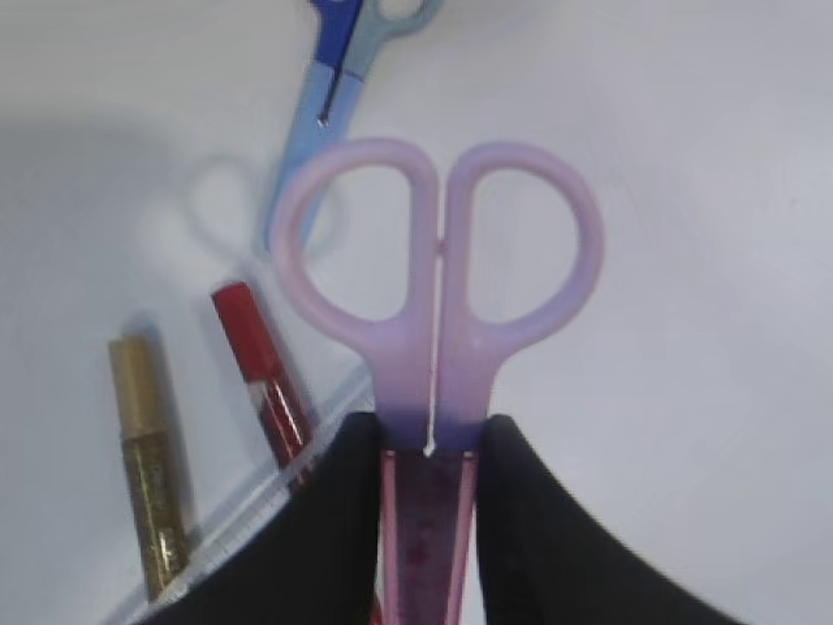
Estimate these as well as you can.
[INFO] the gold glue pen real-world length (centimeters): 8.2
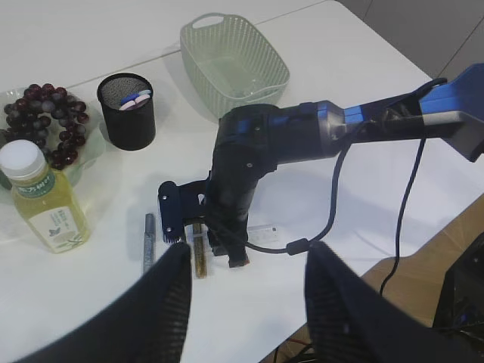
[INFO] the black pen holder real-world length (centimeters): 12.8
